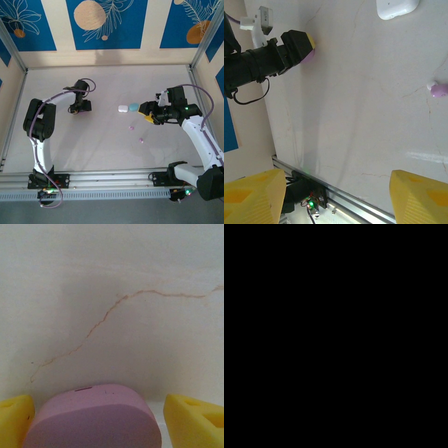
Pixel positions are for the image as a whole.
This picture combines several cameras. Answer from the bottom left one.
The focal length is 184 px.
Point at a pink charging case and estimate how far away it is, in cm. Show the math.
Pixel: (93, 417)
Opposite edges: (36, 416), (153, 416)
Apparent size = 153 - 36 = 117 px
True size ≈ 4.9 cm
Distance = focal length · true size / apparent size = 184 · 4.9 / 117 = 7.7 cm
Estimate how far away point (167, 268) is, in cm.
8.4
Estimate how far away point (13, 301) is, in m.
0.086
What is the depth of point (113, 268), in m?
0.084
